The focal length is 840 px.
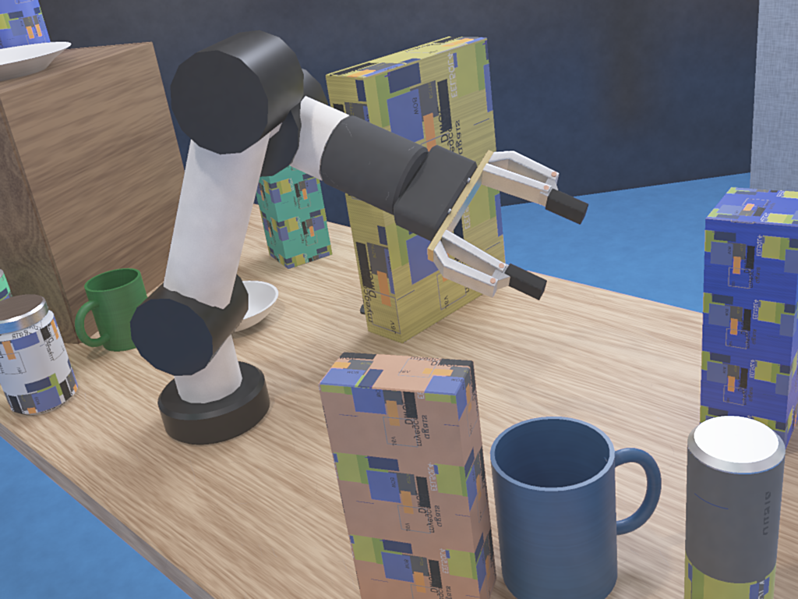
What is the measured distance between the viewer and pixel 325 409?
0.53 metres

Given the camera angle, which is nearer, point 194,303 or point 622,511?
point 622,511

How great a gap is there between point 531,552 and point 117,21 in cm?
297.2

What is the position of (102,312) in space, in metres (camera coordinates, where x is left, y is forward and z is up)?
(0.344, 0.977, -0.015)

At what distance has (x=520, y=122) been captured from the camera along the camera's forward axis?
3.26 m

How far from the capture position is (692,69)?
3196mm

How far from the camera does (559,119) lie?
3259 millimetres

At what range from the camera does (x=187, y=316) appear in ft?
2.42

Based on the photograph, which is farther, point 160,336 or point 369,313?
point 369,313

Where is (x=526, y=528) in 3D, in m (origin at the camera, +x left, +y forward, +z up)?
(-0.081, 0.538, -0.146)

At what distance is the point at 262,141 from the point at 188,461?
0.30 m

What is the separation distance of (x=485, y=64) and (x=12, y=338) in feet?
1.87

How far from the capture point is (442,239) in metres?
0.68

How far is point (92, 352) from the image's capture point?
1.00 metres

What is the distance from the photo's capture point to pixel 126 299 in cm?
97.6

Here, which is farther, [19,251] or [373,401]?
[19,251]

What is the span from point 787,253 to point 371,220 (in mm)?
414

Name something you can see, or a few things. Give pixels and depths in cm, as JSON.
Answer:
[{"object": "box", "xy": [411, 475], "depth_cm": 52.5}, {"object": "jar", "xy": [33, 357], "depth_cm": 85.9}]
